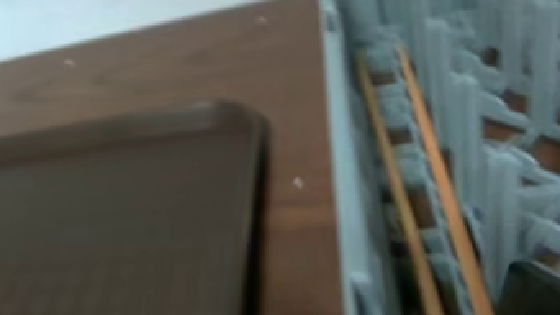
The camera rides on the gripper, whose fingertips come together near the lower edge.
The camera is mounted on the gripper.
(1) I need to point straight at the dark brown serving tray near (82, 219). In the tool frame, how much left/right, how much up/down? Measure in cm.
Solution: left by 10.5 centimetres, down by 15.0 centimetres
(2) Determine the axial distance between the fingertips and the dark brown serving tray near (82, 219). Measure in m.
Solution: 0.237 metres
